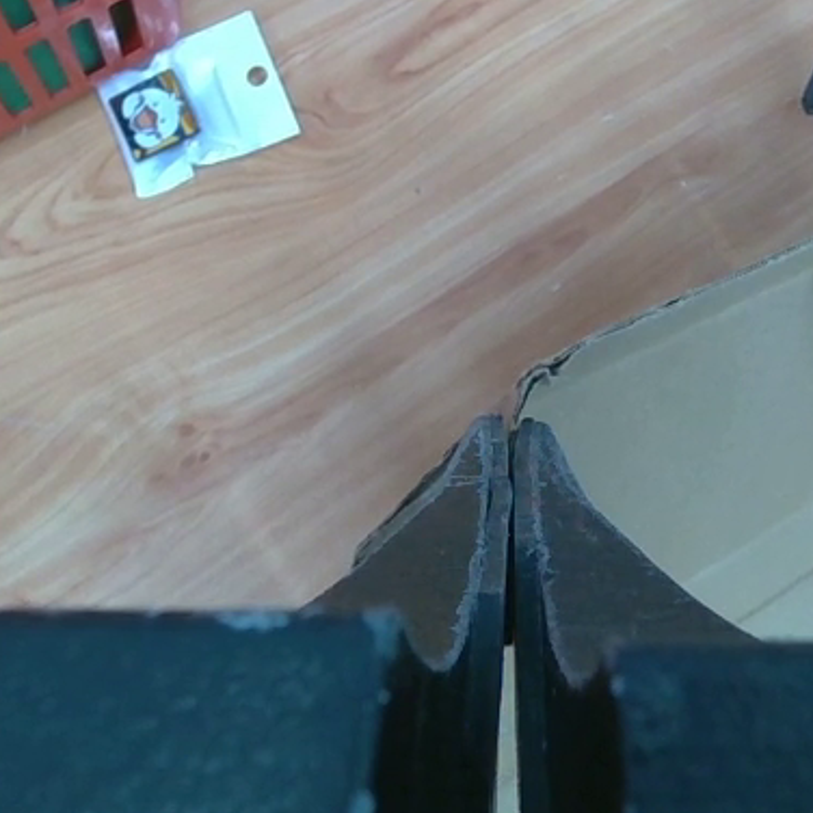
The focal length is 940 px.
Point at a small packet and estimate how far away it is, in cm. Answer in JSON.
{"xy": [195, 107], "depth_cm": 34.9}
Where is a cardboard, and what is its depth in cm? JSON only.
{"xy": [792, 409], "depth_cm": 22.9}
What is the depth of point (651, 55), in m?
0.387
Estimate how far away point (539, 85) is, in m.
0.377
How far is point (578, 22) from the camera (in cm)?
38.5
